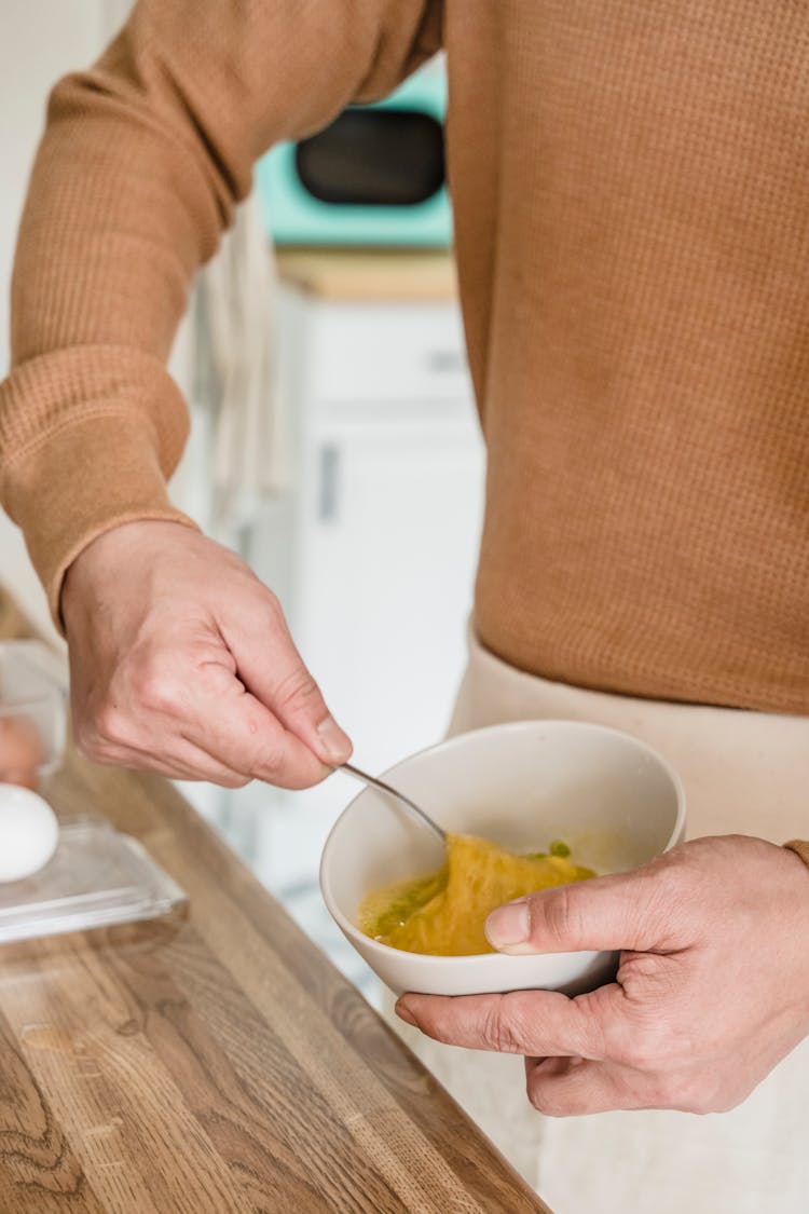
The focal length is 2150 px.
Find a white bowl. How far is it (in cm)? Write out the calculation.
Pixel: (520, 819)
Opposite edges: (331, 911), (670, 768)
Span in the image = sqrt((670 - 331)^2 + (911 - 768)^2) = 368 px
True span: about 16.3 cm
Depth = focal length * true span / span in the image = 2150 * 16.3 / 368 = 95.2 cm
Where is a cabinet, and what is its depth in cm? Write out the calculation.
Pixel: (370, 542)
Opposite edges: (307, 886), (395, 299)
Span in the image = sqrt((395 - 307)^2 + (886 - 299)^2) = 594 px
True span: about 66.8 cm
Depth = focal length * true span / span in the image = 2150 * 66.8 / 594 = 241.8 cm
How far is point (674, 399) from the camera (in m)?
0.982
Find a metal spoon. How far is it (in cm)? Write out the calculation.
Pixel: (397, 795)
Opposite edges: (344, 763), (446, 833)
Span in the image = sqrt((446 - 344)^2 + (833 - 763)^2) = 124 px
True span: about 5.3 cm
Depth = focal length * true span / span in the image = 2150 * 5.3 / 124 = 91.9 cm
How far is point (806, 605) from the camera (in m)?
0.959
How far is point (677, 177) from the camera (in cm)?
96.2
